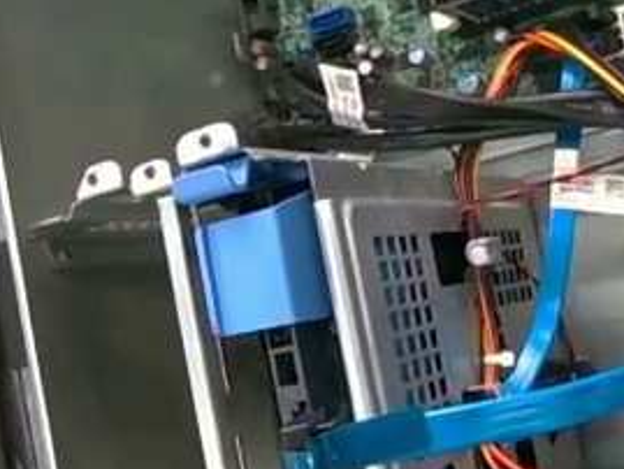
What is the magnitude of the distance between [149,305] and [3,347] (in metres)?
0.067

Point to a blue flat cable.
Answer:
(481, 416)

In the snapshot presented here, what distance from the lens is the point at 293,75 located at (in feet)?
1.017

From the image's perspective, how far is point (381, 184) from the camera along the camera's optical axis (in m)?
0.245

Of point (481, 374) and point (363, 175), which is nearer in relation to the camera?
point (363, 175)

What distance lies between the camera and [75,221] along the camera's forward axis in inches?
9.95

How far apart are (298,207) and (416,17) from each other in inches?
6.12

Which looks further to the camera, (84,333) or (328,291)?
(84,333)

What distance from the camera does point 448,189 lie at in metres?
0.278

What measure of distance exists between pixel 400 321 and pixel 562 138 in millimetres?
84

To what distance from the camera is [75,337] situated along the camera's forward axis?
27.3 centimetres

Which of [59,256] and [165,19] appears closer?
[59,256]

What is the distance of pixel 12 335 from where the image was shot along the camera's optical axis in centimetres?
24.1

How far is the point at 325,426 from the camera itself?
212 mm

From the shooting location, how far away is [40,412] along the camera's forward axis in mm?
239

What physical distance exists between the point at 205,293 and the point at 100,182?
1.52 inches

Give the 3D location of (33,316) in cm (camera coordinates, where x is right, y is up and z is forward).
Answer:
(-6.7, -2.0, 24.1)

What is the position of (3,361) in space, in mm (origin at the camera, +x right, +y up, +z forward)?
(-74, -31, 241)
